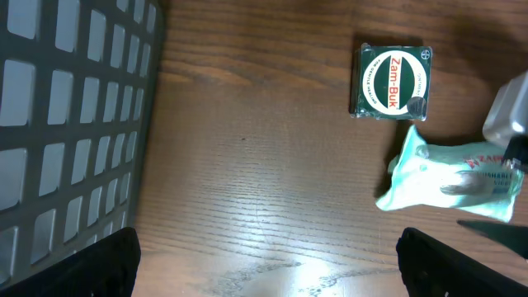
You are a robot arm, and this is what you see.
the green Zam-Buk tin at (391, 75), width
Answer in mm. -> Roughly 65 millimeters.
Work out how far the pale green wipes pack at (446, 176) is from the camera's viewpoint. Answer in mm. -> Roughly 228 millimeters.
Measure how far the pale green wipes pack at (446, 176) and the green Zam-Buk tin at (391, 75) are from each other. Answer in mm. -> Roughly 99 millimeters.
